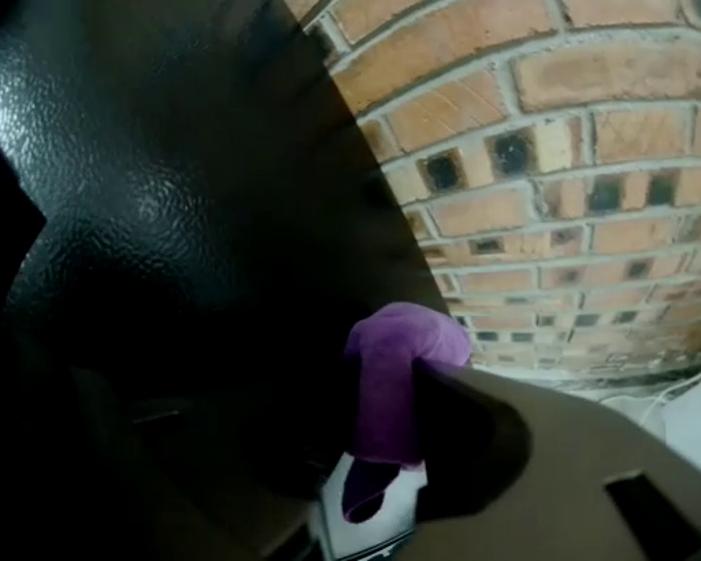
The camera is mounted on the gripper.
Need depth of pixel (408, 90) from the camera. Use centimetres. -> Somewhere near 13.7 centimetres.
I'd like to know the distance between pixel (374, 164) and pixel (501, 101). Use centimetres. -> Around 13.8 centimetres.
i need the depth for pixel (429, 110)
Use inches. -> 5.6 inches.
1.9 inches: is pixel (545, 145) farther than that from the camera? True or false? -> True.
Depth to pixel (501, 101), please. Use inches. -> 4.1 inches, roughly.
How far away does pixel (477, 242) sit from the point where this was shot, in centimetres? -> Approximately 23.0 centimetres.
